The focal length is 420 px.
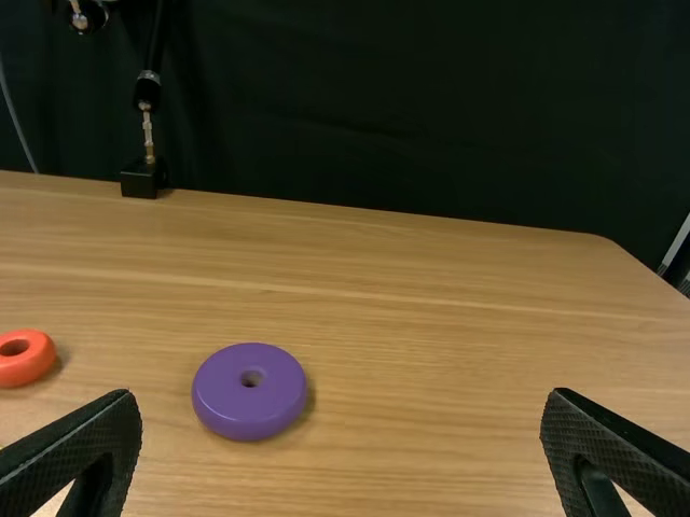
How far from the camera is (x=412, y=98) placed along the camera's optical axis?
0.641m

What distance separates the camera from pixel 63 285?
0.380 meters

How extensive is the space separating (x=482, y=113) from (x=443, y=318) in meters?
0.390

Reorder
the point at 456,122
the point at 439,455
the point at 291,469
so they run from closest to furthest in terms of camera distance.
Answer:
the point at 291,469, the point at 439,455, the point at 456,122

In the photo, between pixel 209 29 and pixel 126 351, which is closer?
pixel 126 351

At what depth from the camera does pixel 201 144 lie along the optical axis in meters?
0.685

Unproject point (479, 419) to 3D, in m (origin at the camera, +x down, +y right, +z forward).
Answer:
(0.117, 0.103, 0.305)

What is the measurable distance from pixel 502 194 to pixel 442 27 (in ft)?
0.924

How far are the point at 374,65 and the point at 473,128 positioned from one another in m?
0.184

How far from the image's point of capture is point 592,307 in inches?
18.27

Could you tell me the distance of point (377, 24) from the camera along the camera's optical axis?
59.5 cm

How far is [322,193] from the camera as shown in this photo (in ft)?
2.356

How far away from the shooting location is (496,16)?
585 millimetres

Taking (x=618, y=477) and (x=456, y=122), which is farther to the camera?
(x=456, y=122)

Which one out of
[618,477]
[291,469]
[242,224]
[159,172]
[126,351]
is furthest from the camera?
[159,172]

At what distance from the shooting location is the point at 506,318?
425mm

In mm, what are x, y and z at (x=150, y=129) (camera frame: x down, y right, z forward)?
(-180, -258, 571)

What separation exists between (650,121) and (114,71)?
0.819m

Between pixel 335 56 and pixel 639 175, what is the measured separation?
0.533 m

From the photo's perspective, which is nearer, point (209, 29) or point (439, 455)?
point (439, 455)

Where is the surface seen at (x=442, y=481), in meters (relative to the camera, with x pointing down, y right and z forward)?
(0.138, 0.065, 0.258)

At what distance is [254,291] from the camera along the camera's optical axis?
0.410 meters

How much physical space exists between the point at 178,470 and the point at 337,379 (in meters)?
0.126
